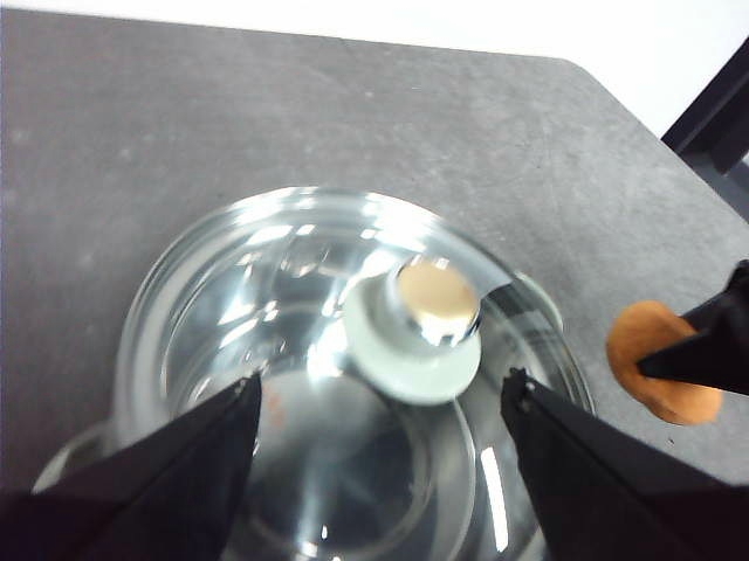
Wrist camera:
[request] Drawing a vertical line through the lid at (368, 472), how many of the oval orange-brown potato and the lid lie strictly to its left in the picture: none or one?
[reply] None.
[request] A scan reads the image's pixels row by row starting from the bottom. Which does it reach first, the lid or the oval orange-brown potato?
[reply] The lid.
[request] Would it be false to say the lid is to the left of the oval orange-brown potato from the camera's view?
[reply] No.
